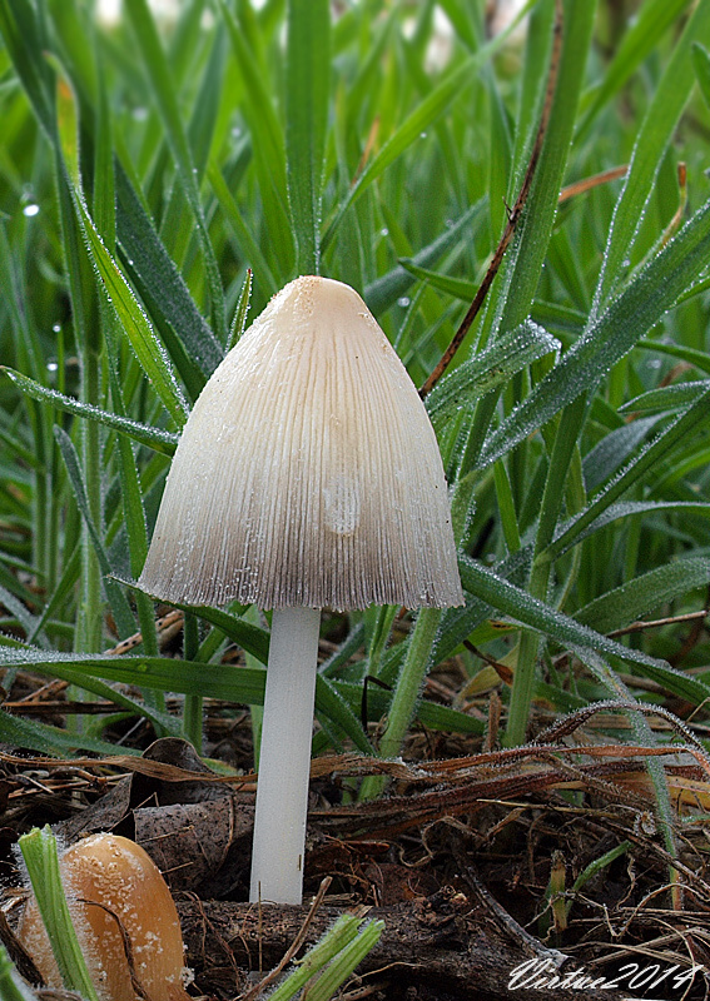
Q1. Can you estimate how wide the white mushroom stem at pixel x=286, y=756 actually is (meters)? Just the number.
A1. 0.005

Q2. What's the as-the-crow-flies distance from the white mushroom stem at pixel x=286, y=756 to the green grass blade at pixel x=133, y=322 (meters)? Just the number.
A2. 0.048

